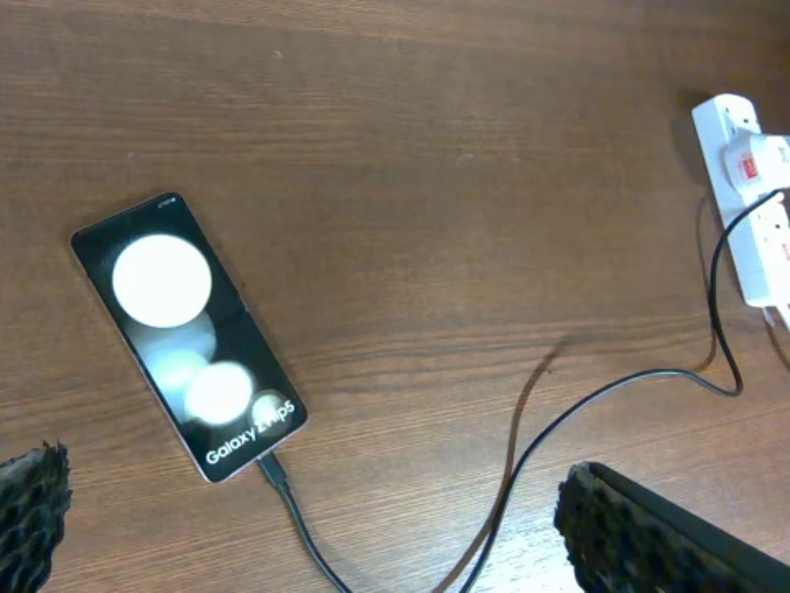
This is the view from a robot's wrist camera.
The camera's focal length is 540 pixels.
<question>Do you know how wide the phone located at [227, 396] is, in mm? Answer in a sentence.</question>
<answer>In reality, the phone located at [227, 396] is 69mm wide.</answer>
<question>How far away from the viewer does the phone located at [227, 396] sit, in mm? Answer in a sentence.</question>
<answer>The phone located at [227, 396] has a depth from the camera of 314mm.</answer>
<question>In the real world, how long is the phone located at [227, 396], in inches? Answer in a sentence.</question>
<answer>Lengthwise, the phone located at [227, 396] comes in at around 6.5in.</answer>
